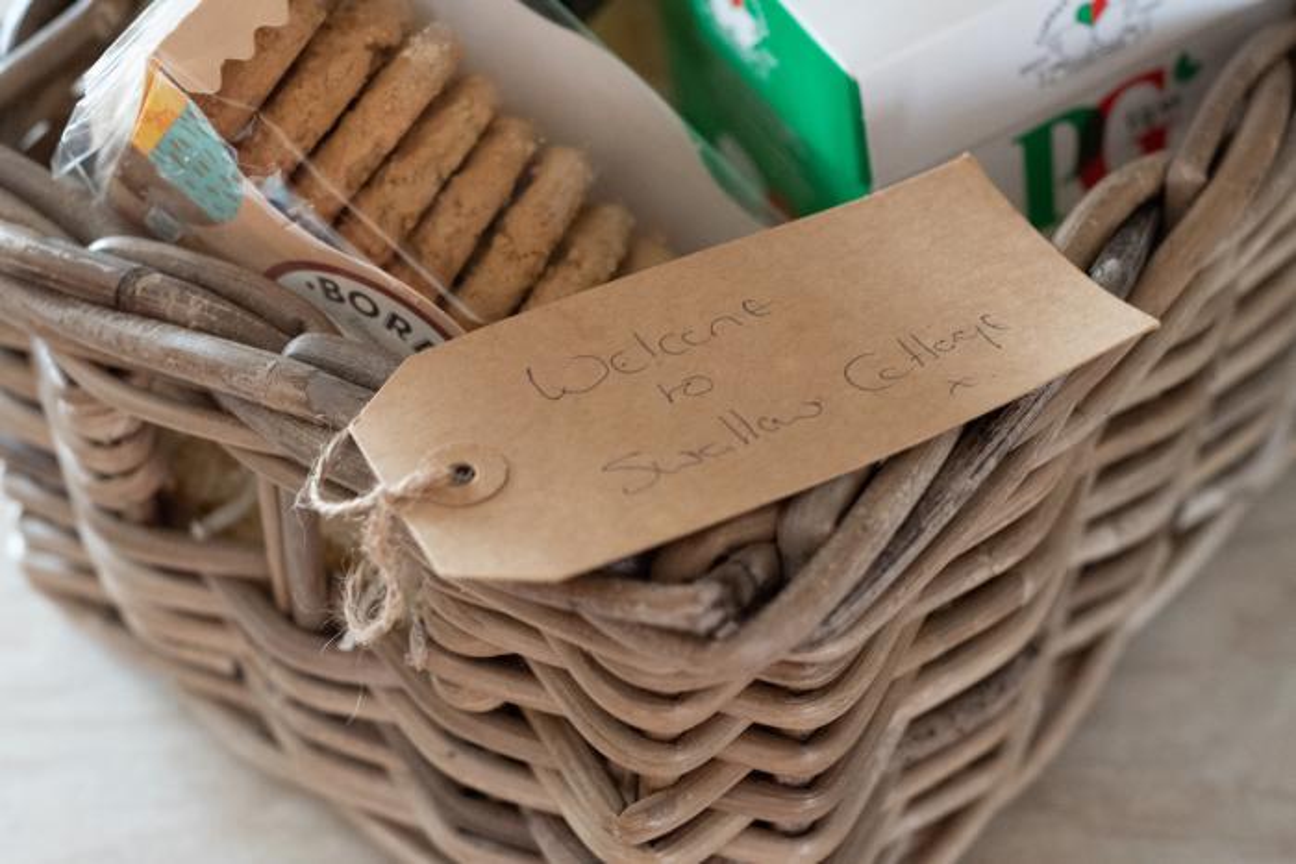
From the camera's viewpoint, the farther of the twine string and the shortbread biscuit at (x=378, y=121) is the shortbread biscuit.
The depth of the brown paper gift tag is 46.3 cm.
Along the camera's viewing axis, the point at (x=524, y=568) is 43.0 cm out.
